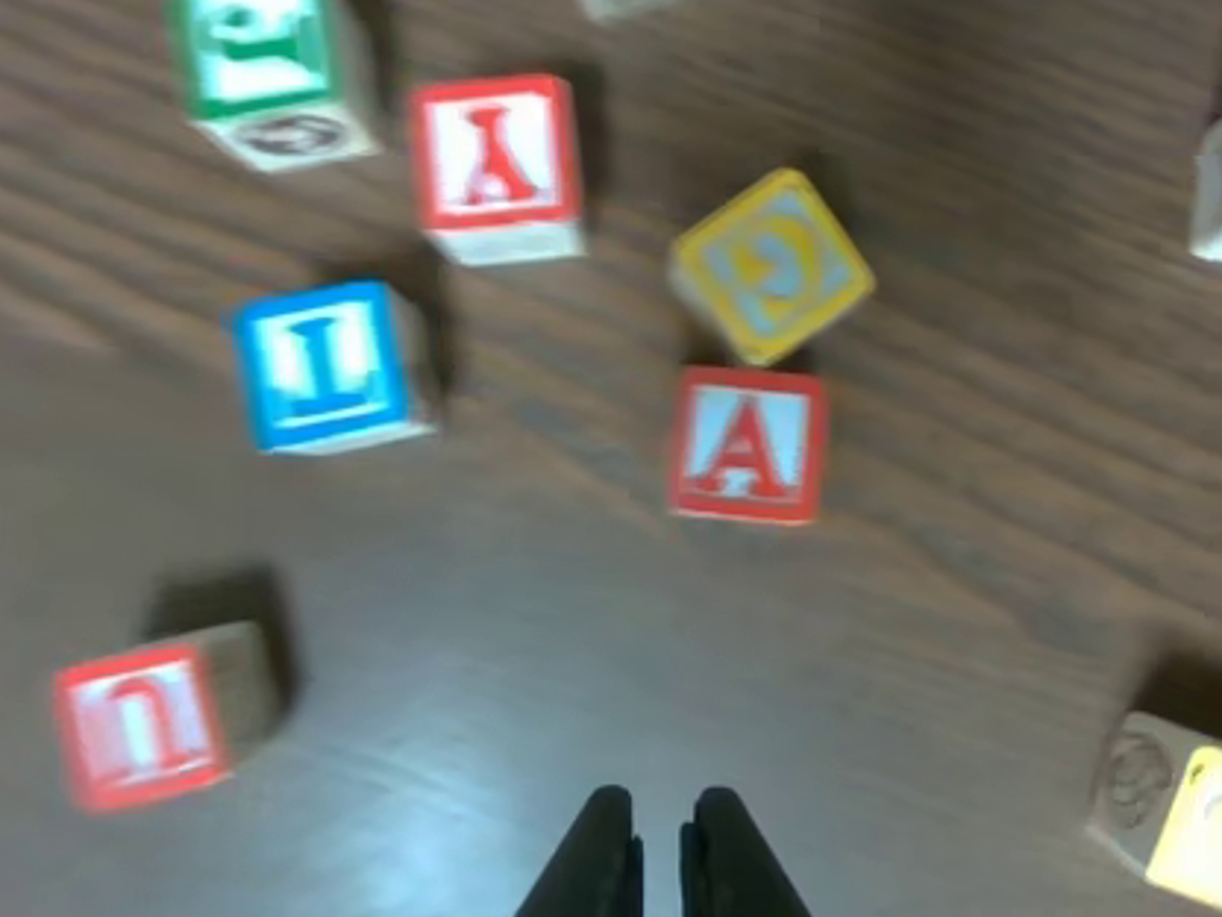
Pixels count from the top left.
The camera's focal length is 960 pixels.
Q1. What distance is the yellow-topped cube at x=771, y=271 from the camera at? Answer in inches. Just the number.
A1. 7.6

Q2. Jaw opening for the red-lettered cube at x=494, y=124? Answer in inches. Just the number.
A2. 1.3

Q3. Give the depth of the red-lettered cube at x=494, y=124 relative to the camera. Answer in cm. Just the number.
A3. 19.2

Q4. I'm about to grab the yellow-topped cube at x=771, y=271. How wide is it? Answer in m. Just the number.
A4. 0.032

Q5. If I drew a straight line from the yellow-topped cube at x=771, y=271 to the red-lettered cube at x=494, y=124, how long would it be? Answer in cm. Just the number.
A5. 6.3

